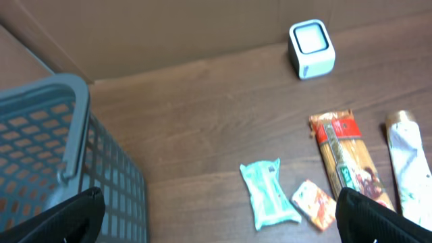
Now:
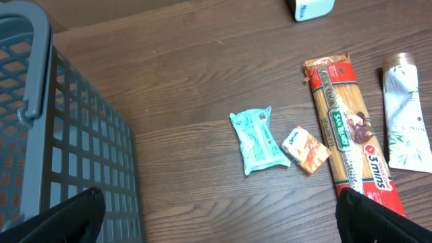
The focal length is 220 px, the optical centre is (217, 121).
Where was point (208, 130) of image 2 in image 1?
[218, 181]
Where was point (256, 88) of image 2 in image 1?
[265, 141]
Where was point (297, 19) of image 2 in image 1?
[301, 77]
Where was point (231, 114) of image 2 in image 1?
[241, 166]
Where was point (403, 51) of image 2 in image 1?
[403, 109]
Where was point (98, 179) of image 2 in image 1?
[114, 233]
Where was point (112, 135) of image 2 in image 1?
[129, 186]
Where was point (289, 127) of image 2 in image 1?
[299, 180]
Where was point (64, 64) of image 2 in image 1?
[94, 123]
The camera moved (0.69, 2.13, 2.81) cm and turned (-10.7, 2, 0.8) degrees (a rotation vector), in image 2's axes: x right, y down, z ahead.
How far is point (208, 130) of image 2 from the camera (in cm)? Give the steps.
Same point in image 1: (218, 181)
Lens distortion: small
Without the rotation = (218, 181) rotated by (10.7, -2, -0.8) degrees = (211, 139)
Shift in y = 139 - 130 = 9 px, too small to triangulate
Depth by eye ~ 45.9 cm
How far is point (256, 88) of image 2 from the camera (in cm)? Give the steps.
Same point in image 1: (265, 141)
Lens distortion: small
Without the rotation = (265, 141) rotated by (10.7, -2, -0.8) degrees = (257, 99)
Shift in y = 99 - 88 = 11 px
Pixels from centre = 99 - 121 = -22 px
Depth = (focal length * move down - pixels from centre * move ahead) / shift = (220 * 2.13 - (-22) * 2.81) / 11 = (468.6 - (-61.82)) / 11 = 530.42 / 11 = 48.2 cm
